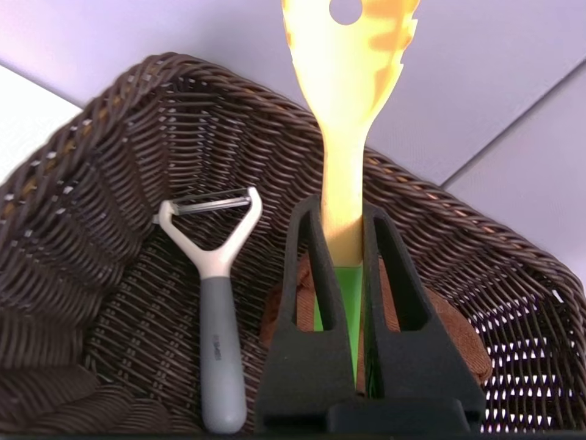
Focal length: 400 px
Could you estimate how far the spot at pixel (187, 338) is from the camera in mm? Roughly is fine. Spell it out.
Two hundred forty-four millimetres

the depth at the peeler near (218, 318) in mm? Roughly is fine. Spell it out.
Two hundred twenty-eight millimetres

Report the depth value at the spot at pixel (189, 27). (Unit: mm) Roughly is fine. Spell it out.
Two hundred seventeen millimetres

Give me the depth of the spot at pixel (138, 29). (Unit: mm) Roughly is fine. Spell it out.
Two hundred thirty-one millimetres

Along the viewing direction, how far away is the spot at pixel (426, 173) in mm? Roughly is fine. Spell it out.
Two hundred thirty-three millimetres

